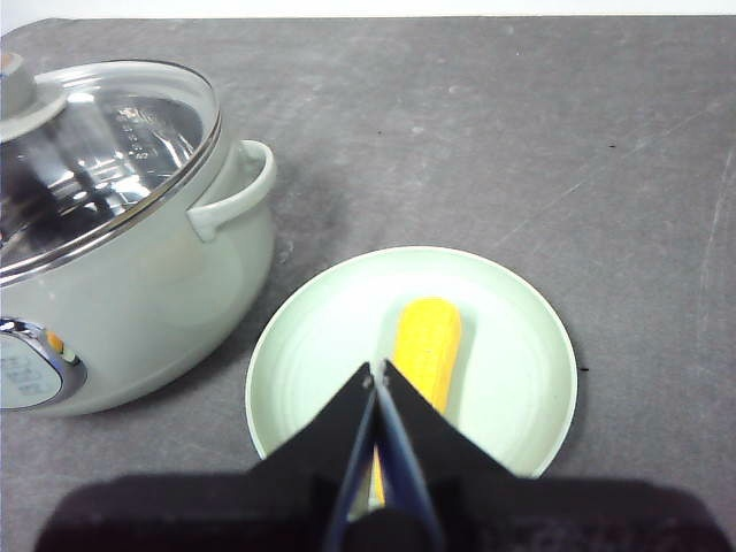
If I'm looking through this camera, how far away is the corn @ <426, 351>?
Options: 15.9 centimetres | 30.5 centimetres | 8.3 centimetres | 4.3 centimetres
30.5 centimetres
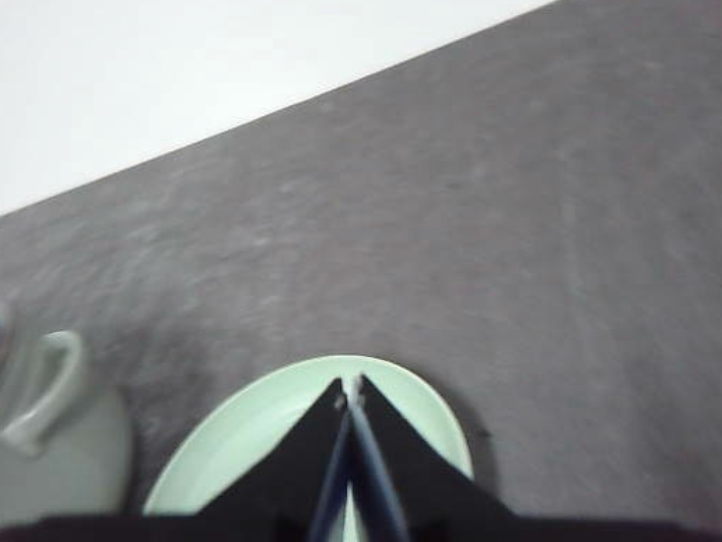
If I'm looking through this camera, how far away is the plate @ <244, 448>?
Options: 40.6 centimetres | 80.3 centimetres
40.6 centimetres
